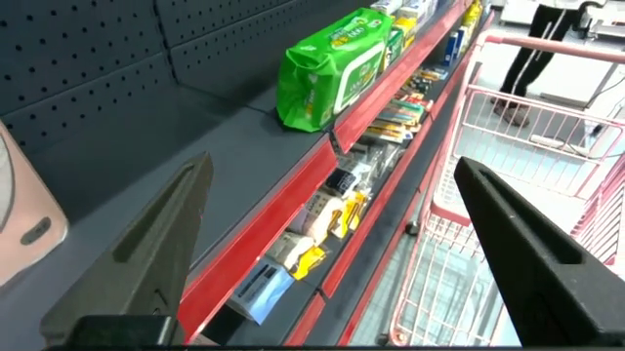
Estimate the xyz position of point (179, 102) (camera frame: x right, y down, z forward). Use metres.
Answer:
(-0.208, -0.125, 0.507)

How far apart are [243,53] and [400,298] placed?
888mm

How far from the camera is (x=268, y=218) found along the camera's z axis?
1.110 ft

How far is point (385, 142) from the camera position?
101.2 centimetres

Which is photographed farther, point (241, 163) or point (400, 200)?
point (400, 200)

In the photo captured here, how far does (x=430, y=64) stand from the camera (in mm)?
1454

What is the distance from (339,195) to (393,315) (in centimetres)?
49.6

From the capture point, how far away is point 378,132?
1.081 meters

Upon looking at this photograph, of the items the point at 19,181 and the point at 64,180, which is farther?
the point at 64,180

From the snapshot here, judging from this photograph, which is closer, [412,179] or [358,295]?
[358,295]

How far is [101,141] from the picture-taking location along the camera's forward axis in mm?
446

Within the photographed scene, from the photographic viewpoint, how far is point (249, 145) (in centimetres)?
41.1

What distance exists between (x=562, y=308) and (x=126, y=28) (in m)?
0.588

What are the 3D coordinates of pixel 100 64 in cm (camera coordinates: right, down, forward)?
(-30.5, -17.1, 46.5)

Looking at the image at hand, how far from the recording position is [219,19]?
2.031ft

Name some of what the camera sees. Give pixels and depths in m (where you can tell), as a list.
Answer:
- green wipes pack (332, 68): 0.363 m
- cart (547, 116)

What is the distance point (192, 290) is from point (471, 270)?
50.78 inches

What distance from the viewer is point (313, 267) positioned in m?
0.756
